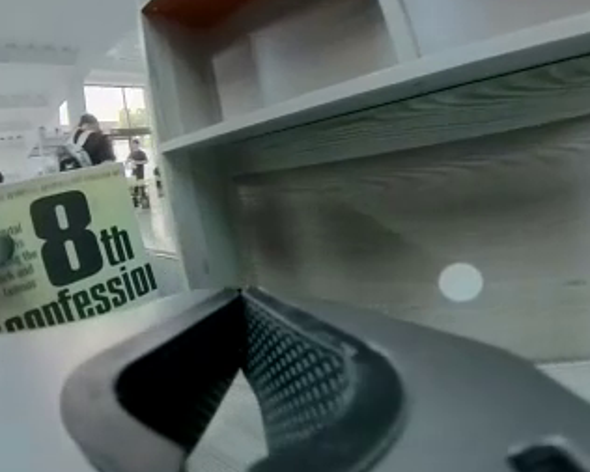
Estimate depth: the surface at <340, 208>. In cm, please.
36.9 cm
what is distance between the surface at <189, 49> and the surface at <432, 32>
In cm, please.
33.7 cm
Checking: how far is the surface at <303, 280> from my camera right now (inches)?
17.4 in
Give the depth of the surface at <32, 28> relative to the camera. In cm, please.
149.4 cm
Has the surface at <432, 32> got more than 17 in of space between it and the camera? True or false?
False
